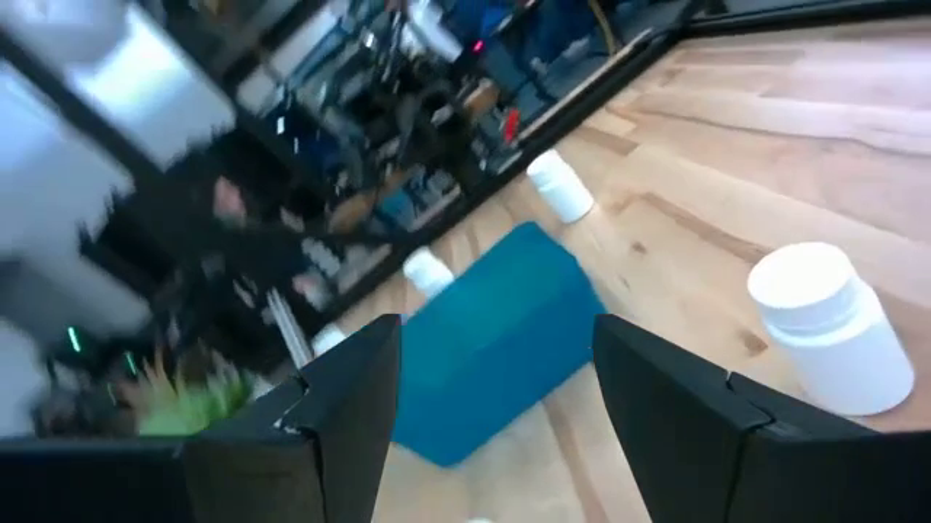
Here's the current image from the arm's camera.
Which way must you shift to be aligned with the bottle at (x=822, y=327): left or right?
right

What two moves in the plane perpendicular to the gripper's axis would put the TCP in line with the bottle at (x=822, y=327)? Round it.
13 cm right and 3 cm down

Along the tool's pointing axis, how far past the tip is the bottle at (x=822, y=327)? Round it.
6 cm

